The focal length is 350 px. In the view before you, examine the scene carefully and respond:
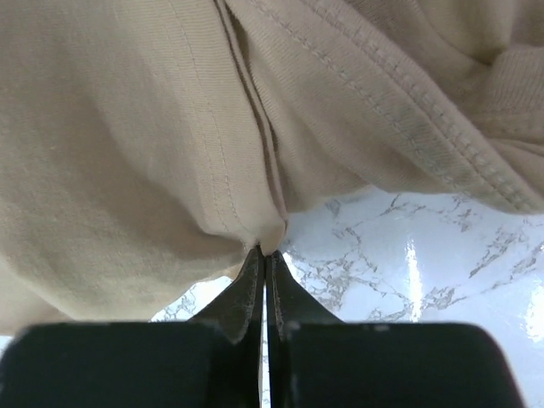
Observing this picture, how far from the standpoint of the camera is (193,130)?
0.117 meters

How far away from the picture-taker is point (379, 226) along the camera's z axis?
5.36 inches

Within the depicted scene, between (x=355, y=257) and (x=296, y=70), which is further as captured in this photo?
(x=355, y=257)

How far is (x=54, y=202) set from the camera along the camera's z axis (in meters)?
0.109

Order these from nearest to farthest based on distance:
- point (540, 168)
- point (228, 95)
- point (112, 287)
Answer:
point (540, 168)
point (228, 95)
point (112, 287)

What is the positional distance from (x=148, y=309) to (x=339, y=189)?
94 millimetres

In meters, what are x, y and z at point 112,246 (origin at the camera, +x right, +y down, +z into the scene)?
(-0.056, 0.015, 0.121)

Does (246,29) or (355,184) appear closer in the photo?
(246,29)

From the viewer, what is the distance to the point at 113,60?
105mm

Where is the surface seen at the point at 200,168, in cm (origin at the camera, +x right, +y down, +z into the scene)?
(-2.5, -1.3, 12.5)

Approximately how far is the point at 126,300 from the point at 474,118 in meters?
0.133

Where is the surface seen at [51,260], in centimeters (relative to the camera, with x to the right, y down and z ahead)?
(-7.3, 1.9, 11.3)

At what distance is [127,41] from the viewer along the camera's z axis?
10.2 centimetres

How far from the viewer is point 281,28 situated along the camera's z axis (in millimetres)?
79

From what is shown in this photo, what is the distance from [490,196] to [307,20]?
0.190 feet

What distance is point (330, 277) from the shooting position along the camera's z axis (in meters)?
0.156

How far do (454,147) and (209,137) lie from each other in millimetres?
74

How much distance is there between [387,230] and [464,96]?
0.186 feet

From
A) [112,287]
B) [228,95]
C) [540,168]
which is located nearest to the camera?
[540,168]

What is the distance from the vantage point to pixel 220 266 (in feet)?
0.484

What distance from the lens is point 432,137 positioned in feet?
0.252

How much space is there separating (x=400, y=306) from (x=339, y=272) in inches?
1.33

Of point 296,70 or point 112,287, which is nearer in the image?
point 296,70
